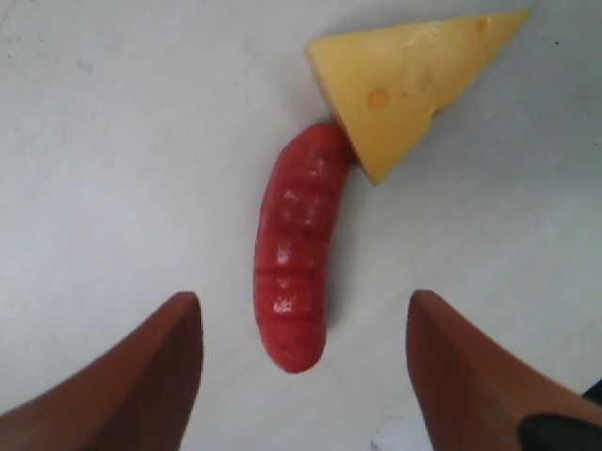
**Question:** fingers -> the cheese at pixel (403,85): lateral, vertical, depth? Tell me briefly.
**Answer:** Move 31 mm to the right, 56 mm up and 50 mm forward.

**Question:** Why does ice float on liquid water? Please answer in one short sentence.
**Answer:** Ice floats because it is less dense than liquid water.

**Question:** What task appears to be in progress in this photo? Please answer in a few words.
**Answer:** Reaching for toy food items

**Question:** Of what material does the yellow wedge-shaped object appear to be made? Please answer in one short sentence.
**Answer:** It appears to be made of molded plastic.

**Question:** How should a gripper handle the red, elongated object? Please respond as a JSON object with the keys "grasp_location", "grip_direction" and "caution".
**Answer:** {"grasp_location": "near the middle of its length", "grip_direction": "across its narrow width", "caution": "avoid bumping the yellow wedge touching its upper end"}

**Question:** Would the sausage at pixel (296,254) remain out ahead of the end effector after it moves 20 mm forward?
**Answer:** Yes.

